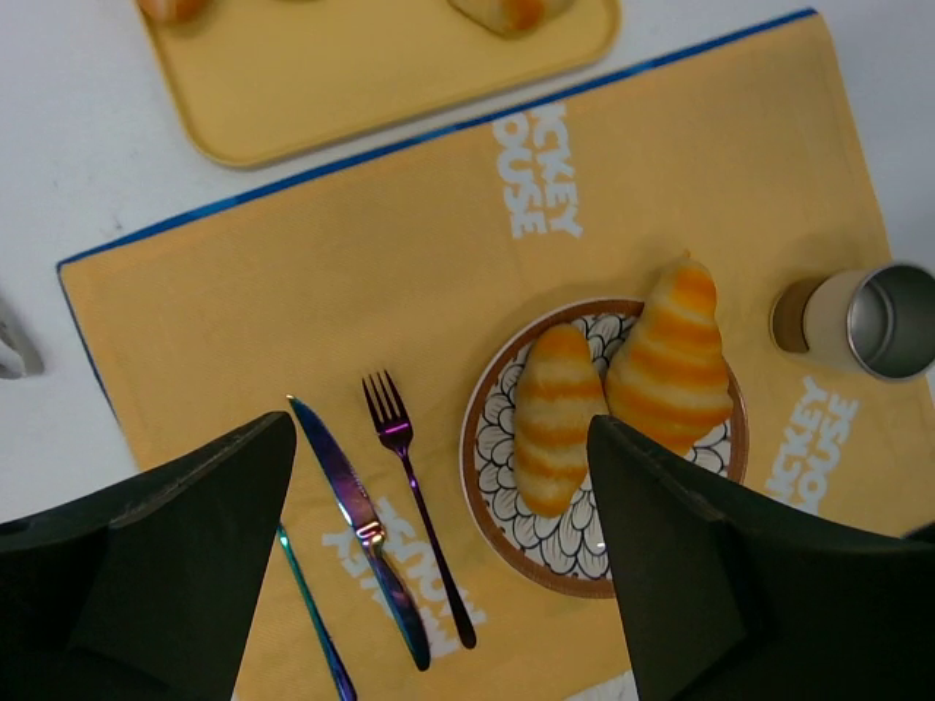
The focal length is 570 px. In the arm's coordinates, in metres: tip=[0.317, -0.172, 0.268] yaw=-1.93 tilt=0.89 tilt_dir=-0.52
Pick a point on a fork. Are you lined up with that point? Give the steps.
Fork: at (384, 402)
Where the gripper would land if lowered vertically: (387, 381)
Error right in the image ≈ -0.002 m
Error up in the image ≈ -0.014 m
Image right, in the arm's axes = (cos(yaw), sin(yaw)) = (cos(-1.93), sin(-1.93)) = (-0.352, -0.936)
Image up, in the arm's axes = (-sin(yaw), cos(yaw)) = (0.936, -0.352)
Move = error right × image right + error up × image up = -0.002 × (-0.352, -0.936) + (-0.014) × (0.936, -0.352) = (-0.012, 0.007) m
Goal = tip + move = (0.317, -0.172) + (-0.012, 0.007) = (0.305, -0.165) m
Distance to move = √((-0.012)² + 0.007²) = 0.014 m
Lined up (within 0.02 m)? 0.014 < 0.02, so yes
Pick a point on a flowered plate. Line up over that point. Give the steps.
Flowered plate: at (560, 554)
Where the gripper would land if lowered vertically: (387, 381)
Error right in the image ≈ 0.119 m
Error up in the image ≈ -0.121 m
Image right, in the arm's axes = (cos(yaw), sin(yaw)) = (cos(-1.93), sin(-1.93)) = (-0.352, -0.936)
Image up, in the arm's axes = (-sin(yaw), cos(yaw)) = (0.936, -0.352)
Move = error right × image right + error up × image up = 0.119 × (-0.352, -0.936) + (-0.121) × (0.936, -0.352) = (-0.155, -0.069) m
Goal = tip + move = (0.317, -0.172) + (-0.155, -0.069) = (0.162, -0.241) m
Distance to move = √((-0.155)² + (-0.069)²) = 0.170 m
Already lined up (within 0.02 m)? 0.170 ≥ 0.02, so no
